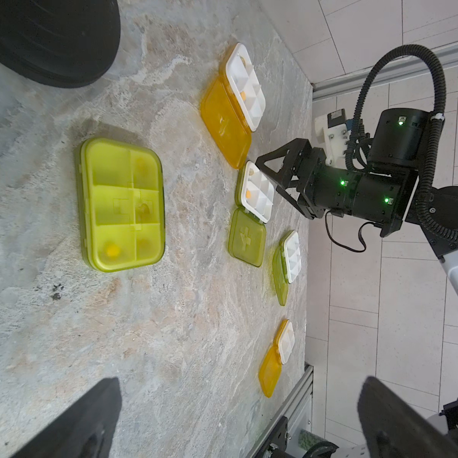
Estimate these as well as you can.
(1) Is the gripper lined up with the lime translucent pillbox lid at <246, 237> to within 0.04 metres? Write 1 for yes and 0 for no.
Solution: 0
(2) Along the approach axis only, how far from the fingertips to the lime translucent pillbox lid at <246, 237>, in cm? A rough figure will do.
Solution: about 28 centimetres
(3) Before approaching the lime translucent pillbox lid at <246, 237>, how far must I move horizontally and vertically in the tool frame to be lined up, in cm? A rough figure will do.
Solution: right 1 centimetre; down 8 centimetres
